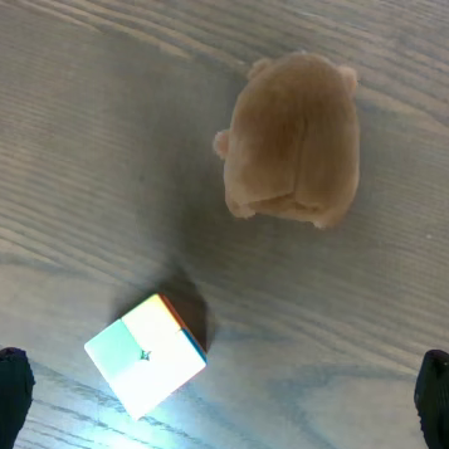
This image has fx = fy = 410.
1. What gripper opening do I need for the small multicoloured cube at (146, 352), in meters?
0.051 m
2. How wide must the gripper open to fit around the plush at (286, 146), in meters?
0.098 m
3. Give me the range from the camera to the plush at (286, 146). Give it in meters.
0.227 m
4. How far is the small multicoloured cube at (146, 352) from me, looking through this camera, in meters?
0.224 m
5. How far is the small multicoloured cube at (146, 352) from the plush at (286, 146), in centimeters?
13.7 cm
